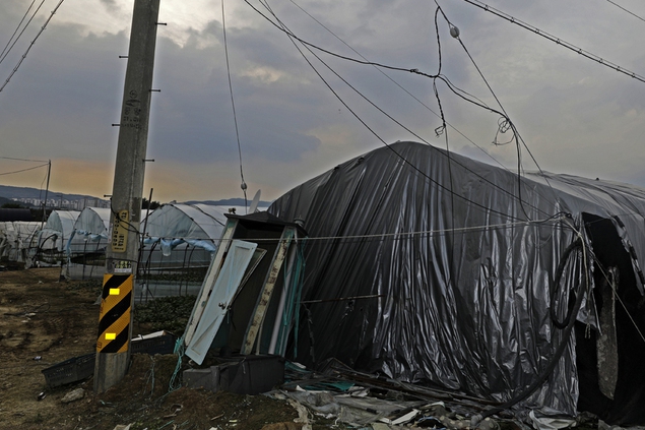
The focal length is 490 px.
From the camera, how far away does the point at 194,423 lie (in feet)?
19.0

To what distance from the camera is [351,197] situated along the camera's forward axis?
29.4 feet

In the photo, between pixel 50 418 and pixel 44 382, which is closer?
pixel 50 418

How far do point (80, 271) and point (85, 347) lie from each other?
11.7 m

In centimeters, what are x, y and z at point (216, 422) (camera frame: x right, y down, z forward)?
(-113, 227, 583)

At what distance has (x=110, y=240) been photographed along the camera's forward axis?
6.81 meters

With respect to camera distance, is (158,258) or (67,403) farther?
(158,258)

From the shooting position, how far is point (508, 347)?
6401 mm

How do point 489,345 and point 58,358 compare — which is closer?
point 489,345

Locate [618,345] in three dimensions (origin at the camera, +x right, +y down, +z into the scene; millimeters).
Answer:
(3578, 1575, 5759)

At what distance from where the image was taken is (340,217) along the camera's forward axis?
896 cm

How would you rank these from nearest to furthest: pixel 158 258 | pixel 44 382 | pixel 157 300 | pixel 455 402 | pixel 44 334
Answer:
pixel 455 402 < pixel 44 382 < pixel 44 334 < pixel 157 300 < pixel 158 258

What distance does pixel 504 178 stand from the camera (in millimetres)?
7436

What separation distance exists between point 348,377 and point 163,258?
38.7 ft

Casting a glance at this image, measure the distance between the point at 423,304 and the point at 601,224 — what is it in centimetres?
275

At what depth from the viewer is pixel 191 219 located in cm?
1816

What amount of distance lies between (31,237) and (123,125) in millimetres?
25767

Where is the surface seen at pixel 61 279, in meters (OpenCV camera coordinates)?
(-10.06, 2.42, 20.77)

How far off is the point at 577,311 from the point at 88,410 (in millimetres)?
5982

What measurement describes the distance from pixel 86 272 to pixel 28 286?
2.03 m

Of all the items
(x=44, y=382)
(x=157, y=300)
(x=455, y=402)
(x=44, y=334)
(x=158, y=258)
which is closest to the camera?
(x=455, y=402)

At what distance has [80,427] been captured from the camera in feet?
19.8

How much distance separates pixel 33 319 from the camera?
41.9 ft
